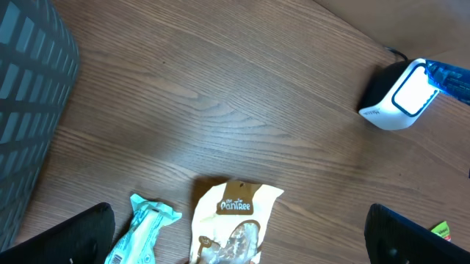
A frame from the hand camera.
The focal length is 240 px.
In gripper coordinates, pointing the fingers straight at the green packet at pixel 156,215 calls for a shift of 12 centimetres left and 19 centimetres down.
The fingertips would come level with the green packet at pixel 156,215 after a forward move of 18 centimetres.
